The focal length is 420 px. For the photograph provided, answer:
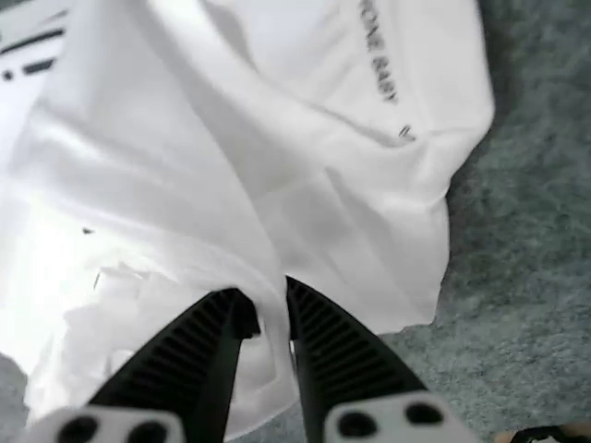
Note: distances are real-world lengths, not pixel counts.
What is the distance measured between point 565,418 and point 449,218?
0.466 feet

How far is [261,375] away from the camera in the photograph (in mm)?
136

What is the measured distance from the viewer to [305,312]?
112mm

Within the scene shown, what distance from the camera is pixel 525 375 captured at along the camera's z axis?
19.6cm

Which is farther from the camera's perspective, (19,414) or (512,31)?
(19,414)

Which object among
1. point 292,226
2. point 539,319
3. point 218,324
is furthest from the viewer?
point 539,319

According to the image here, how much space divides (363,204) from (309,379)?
6.5 centimetres

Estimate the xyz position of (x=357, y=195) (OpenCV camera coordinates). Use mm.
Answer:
(24, -7, 136)

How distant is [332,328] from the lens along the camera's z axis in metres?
0.103

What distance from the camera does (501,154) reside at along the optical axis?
0.140m

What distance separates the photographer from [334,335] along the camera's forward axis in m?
0.100

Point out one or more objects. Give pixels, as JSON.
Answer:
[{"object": "white shirt", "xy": [277, 139]}]

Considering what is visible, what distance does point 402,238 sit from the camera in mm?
141

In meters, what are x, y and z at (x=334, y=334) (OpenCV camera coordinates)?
(0.012, 0.028, 0.101)

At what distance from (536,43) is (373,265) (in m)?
0.082

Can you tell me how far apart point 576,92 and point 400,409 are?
0.114 meters

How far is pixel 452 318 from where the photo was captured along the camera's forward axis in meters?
0.178

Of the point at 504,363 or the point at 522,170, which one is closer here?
the point at 522,170
